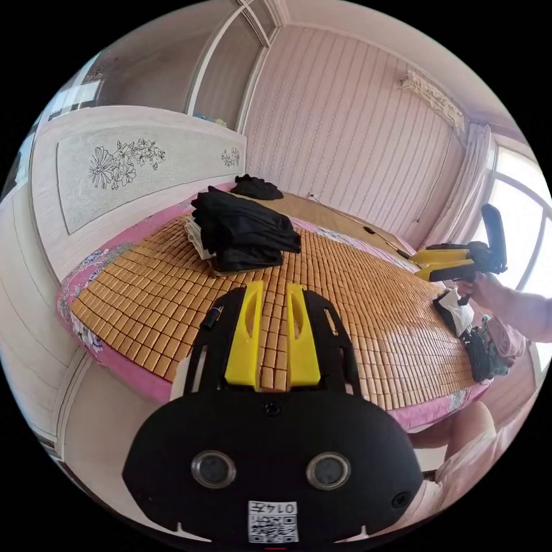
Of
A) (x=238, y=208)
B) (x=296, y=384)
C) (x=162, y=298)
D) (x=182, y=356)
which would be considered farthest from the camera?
(x=238, y=208)

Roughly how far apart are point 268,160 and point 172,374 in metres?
2.025

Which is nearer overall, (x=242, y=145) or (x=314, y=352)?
(x=314, y=352)

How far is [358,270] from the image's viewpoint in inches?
27.23

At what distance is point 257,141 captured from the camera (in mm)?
1400

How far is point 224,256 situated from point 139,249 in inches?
13.79

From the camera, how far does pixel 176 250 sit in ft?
1.535

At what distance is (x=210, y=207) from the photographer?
40.1cm

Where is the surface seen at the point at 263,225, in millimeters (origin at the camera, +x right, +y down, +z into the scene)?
(-41, -157, 435)

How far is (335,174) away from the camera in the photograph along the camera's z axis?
5.046 feet

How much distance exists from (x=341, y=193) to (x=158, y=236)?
1890 millimetres

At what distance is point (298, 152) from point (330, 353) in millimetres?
2008

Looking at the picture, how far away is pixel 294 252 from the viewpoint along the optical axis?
1.783ft

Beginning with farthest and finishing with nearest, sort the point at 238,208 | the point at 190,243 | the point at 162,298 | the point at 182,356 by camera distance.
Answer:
1. the point at 190,243
2. the point at 238,208
3. the point at 162,298
4. the point at 182,356

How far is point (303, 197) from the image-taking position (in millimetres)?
1721

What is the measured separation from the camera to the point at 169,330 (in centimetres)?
28.0

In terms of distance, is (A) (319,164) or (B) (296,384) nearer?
(B) (296,384)

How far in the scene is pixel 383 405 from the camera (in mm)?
250

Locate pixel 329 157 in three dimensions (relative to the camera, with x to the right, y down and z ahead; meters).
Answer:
(0.570, -1.363, 1.426)

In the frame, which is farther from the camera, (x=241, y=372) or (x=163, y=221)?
(x=163, y=221)

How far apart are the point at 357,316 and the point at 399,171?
2.043 m

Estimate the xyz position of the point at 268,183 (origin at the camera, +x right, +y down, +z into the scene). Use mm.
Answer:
(-90, -999, 1471)

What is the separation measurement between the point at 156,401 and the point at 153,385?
44mm
